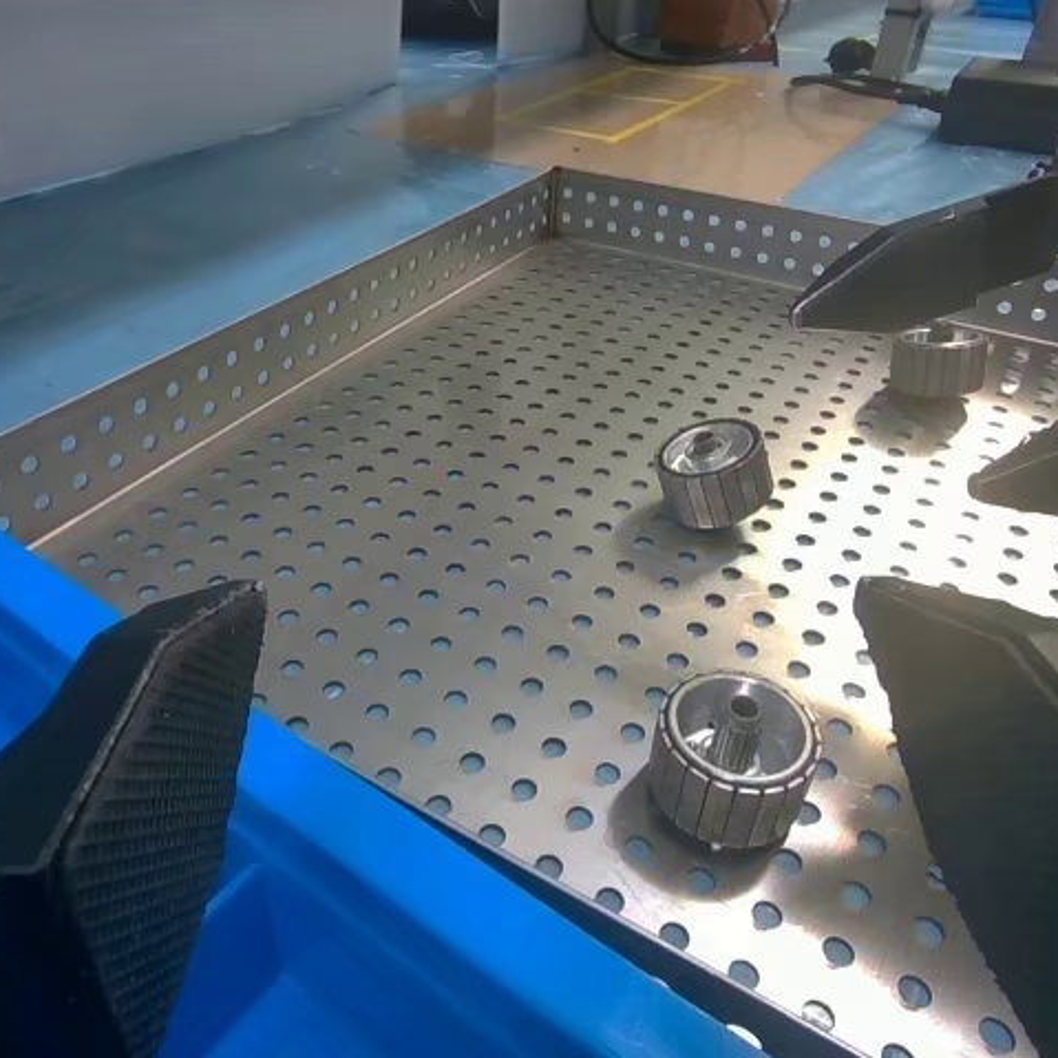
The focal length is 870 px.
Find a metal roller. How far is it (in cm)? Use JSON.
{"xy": [734, 760], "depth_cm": 19.2}
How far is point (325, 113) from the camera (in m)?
0.751
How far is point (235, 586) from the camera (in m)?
0.097
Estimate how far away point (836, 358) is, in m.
0.397
